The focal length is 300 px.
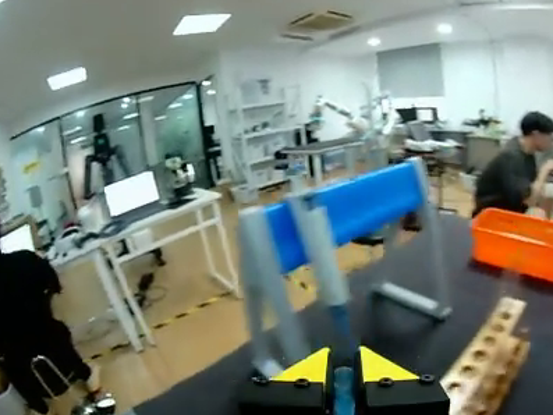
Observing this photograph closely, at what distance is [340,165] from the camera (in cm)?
564.7

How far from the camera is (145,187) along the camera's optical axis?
185.4 cm

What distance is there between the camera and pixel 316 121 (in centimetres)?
310.5

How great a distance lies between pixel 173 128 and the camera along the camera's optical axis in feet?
18.256

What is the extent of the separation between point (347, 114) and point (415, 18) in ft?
6.839

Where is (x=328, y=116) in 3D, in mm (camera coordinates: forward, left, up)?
(5452, -926, 1766)

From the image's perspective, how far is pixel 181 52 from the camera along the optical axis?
4257mm

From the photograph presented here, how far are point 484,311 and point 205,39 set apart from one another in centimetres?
469.6

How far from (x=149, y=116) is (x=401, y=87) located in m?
5.114

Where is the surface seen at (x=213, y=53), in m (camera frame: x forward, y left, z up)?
(4.593, 1.205, 2.660)

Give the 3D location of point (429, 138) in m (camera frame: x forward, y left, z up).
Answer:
(2.583, -1.466, 0.719)

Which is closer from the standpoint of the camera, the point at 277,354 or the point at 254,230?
the point at 254,230

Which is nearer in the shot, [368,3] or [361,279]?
[361,279]

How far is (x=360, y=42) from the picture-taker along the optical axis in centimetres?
483.5

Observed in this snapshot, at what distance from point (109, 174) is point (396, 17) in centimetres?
413.7

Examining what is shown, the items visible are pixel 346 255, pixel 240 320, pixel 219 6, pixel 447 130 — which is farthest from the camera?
pixel 447 130

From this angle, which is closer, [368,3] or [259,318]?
[259,318]

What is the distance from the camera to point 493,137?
3.068m

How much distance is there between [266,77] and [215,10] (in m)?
2.019

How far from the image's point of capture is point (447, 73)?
4.506 m

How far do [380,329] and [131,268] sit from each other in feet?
10.115

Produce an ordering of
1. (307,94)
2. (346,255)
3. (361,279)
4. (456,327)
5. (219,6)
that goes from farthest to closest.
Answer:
(307,94)
(219,6)
(346,255)
(361,279)
(456,327)

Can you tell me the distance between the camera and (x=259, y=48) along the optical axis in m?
4.665
